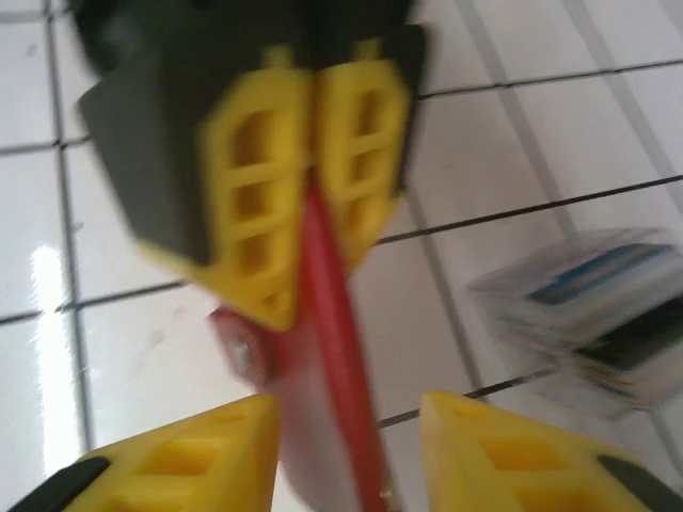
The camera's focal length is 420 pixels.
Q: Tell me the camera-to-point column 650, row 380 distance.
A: 181 millimeters
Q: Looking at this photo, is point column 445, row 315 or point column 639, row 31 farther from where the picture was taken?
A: Point column 639, row 31
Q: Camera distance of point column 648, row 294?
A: 208 millimeters
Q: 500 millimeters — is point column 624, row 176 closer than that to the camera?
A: Yes
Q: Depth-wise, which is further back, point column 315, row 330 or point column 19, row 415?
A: Point column 19, row 415
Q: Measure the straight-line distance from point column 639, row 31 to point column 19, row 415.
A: 514 millimeters
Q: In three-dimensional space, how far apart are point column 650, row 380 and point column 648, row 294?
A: 48 millimeters
